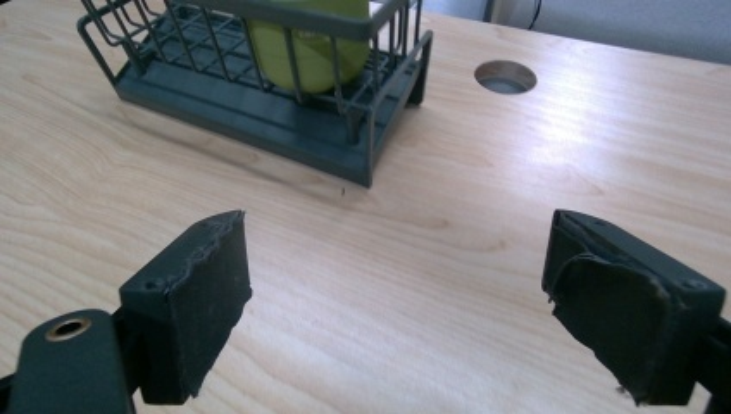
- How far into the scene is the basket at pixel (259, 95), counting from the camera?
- Roughly 26.6 cm
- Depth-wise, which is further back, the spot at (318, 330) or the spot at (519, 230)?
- The spot at (519, 230)
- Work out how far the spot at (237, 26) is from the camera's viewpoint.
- Roughly 28.8 cm
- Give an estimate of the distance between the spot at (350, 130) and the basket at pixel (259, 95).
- Roughly 8.3 cm
